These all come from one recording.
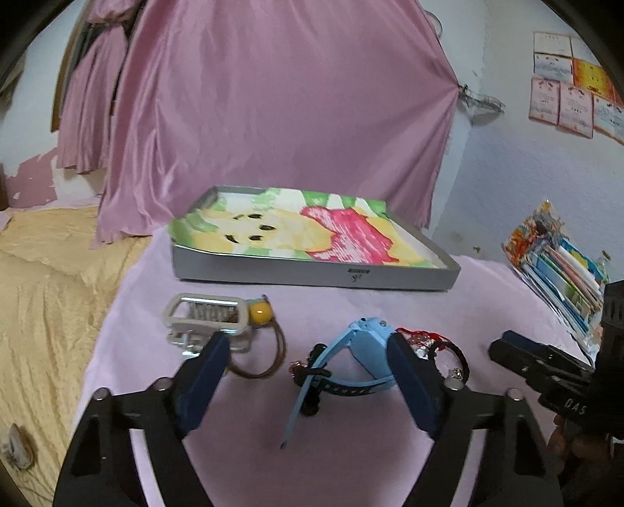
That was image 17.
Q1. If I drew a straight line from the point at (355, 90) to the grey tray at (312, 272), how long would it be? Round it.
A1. I get 99 cm.

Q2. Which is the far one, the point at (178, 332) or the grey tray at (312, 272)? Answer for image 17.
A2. The grey tray at (312, 272) is more distant.

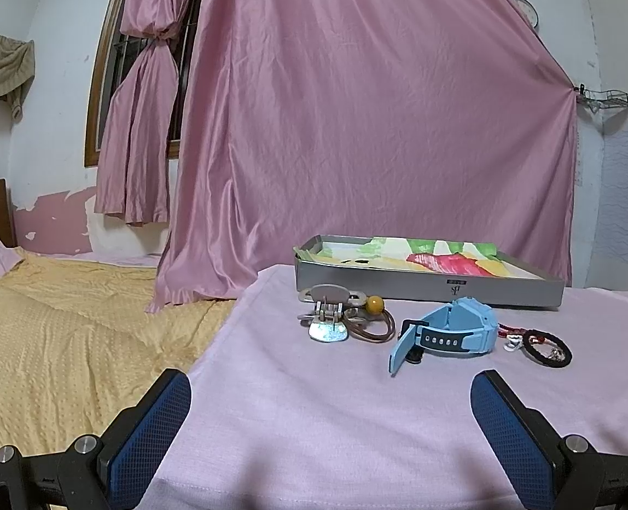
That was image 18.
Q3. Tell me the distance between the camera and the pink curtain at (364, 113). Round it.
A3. Its depth is about 112 cm.

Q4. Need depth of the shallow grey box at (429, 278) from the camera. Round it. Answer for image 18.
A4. I'd estimate 35 cm.

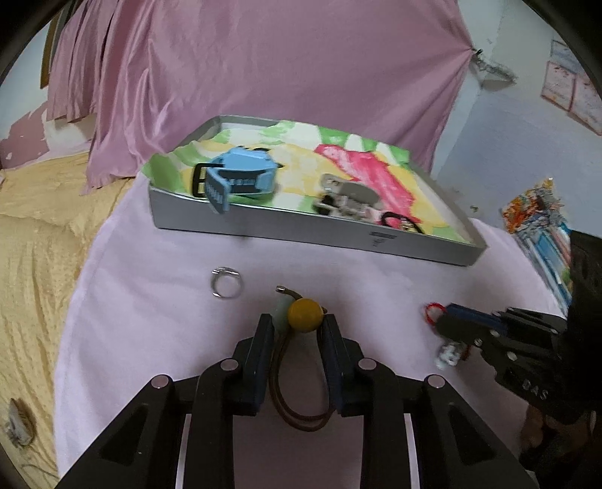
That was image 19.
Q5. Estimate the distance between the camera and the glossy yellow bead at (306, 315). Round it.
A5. Around 11 cm.

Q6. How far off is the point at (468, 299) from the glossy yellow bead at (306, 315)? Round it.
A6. approx 19 cm

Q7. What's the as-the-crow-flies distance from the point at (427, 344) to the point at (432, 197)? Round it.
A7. They're about 26 cm apart.

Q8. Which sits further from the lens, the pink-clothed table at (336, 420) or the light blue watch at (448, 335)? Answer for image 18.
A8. The light blue watch, I'd say.

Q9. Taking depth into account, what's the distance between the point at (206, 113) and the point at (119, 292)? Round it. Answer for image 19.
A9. Approximately 81 cm.

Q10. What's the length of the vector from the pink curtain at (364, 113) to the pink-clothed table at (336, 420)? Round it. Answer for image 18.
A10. Around 113 cm, point to point.

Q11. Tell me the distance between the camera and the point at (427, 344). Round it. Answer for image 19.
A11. Close to 15 cm.

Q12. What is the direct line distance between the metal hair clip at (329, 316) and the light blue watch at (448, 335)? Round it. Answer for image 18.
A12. 10 cm or so.

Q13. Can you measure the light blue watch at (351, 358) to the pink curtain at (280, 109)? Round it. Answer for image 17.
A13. Somewhere around 95 cm.

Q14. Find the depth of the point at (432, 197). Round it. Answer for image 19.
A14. Maybe 31 cm.

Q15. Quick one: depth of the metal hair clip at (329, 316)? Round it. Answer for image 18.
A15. 29 cm from the camera.

